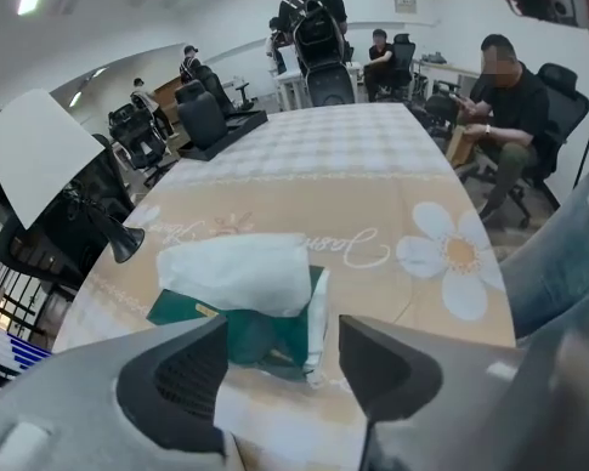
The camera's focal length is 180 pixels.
(1) Where along the depth axis is the green tissue pack @ (x=236, y=290), counting from the camera in cm?
Solution: It's about 10.1 cm away.
(2) Determine whether the spot at (x=131, y=214) is positioned farther from the camera than the spot at (x=213, y=346). Answer yes or no.
Solution: yes
(3) I need the actual distance from the spot at (x=213, y=350) to the green tissue pack @ (x=236, y=290), not the on-screen one. Answer in cm.
Solution: 3.6 cm or so.
